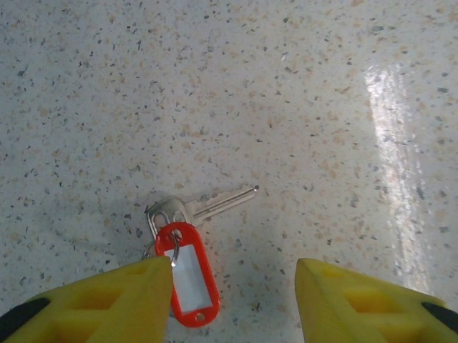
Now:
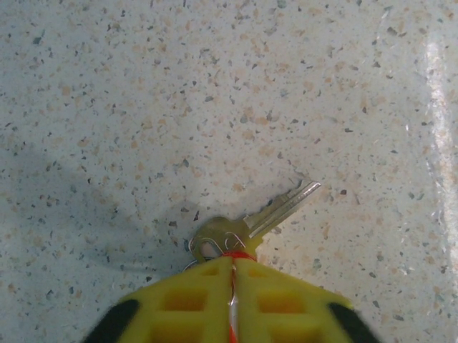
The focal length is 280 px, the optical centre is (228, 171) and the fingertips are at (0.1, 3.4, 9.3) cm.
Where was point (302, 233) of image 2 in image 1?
[227, 220]
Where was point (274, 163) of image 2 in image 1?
[205, 166]
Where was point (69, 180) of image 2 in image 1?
[44, 184]
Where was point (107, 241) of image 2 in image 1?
[74, 232]
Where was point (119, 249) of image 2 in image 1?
[84, 239]
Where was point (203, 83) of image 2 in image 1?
[152, 106]
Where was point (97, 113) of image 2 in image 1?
[69, 130]
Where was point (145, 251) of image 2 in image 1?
[105, 239]
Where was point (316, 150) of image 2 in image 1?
[236, 156]
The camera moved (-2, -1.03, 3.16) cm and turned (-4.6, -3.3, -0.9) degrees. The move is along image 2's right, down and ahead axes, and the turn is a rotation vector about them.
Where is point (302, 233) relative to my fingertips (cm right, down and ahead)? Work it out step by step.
Match in image 1: (227, 220)
Lens distortion: small
Without the rotation = (227, 220) rotated by (4.6, 3.3, 0.9) degrees = (242, 197)
Shift in x = 242 - 302 = -60 px
Pixels from centre = 242 - 228 = 14 px
Depth = (focal length × move right - pixels from centre × move ahead) / shift = (280 × (-2) - 14 × 3.16) / (-60) = (-560 - 44.24) / (-60) = -604.24 / (-60) = 10.1 cm
Right of the camera = (x - centre x) × depth / focal length = (302 - 228) × 10.1 / 280 = 2.7 cm
Down from the camera = (y - centre y) × depth / focal length = (233 - 171) × 10.1 / 280 = 2.2 cm
Offset = (right, down, depth) - fingertips = (2.7, 2.2, 10.1) - (0.1, 3.4, 9.3) = (2.6, -1.2, 0.8) cm
Between the fingers? maybe
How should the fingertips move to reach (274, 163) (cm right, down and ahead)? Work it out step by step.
Match in image 1: (205, 166)
Lens distortion: small
Without the rotation = (205, 166) rotated by (4.6, 3.3, 0.9) degrees = (221, 143)
Shift in x = 221 - 274 = -53 px
Pixels from centre = 221 - 228 = -7 px
Depth = (focal length × move right - pixels from centre × move ahead) / shift = (280 × (-2) - (-7) × 3.16) / (-53) = (-560 - (-22.12)) / (-53) = -537.88 / (-53) = 10.1 cm
Right of the camera = (x - centre x) × depth / focal length = (274 - 228) × 10.1 / 280 = 1.7 cm
Down from the camera = (y - centre y) × depth / focal length = (163 - 171) × 10.1 / 280 = -0.3 cm
Offset = (right, down, depth) - fingertips = (1.7, -0.3, 10.1) - (0.1, 3.4, 9.3) = (1.6, -3.7, 0.8) cm
Between the fingers? no
